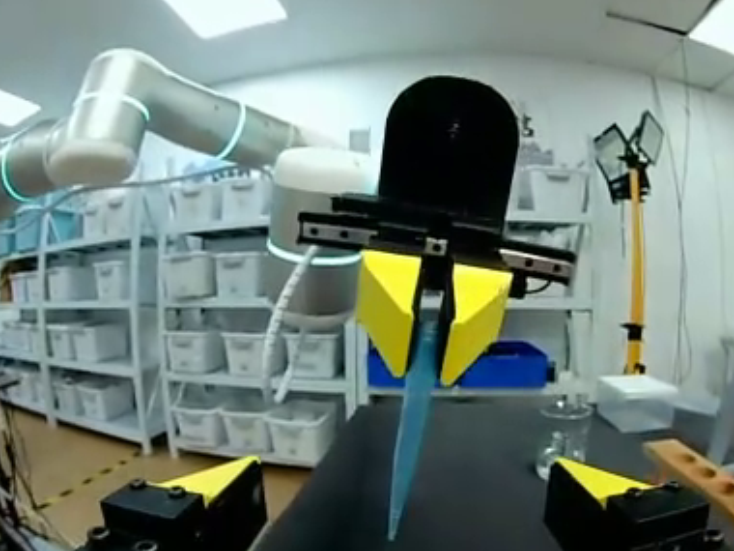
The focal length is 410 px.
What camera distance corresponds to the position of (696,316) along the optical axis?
2066 mm

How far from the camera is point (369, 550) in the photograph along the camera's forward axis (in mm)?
283

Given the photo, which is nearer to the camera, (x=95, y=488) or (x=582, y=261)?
(x=95, y=488)

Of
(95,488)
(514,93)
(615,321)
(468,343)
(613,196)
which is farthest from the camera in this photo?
(514,93)

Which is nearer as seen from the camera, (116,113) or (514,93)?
(116,113)

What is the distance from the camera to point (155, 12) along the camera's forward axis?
1.88 m

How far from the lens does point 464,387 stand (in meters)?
1.79

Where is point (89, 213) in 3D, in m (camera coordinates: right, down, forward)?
(-1.982, -0.492, 2.403)

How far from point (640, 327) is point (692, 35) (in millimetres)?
1943

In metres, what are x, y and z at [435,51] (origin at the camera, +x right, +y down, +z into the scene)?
(0.428, -1.558, 2.486)

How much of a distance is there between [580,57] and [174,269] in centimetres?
290.0

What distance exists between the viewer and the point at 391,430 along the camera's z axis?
610 mm

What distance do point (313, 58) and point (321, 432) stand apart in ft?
8.07

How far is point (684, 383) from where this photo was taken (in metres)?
2.04

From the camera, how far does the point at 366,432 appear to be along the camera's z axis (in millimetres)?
599

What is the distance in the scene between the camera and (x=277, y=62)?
2.66 meters

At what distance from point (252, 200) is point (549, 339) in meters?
1.91

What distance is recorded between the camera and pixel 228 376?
207.5 centimetres

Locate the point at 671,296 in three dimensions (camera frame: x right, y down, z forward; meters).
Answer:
(1.946, 0.085, 2.096)

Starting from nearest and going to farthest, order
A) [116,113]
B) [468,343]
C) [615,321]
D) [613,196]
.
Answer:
[468,343], [116,113], [613,196], [615,321]

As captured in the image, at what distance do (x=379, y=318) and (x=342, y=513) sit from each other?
320 mm

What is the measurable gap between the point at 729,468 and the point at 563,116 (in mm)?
2555
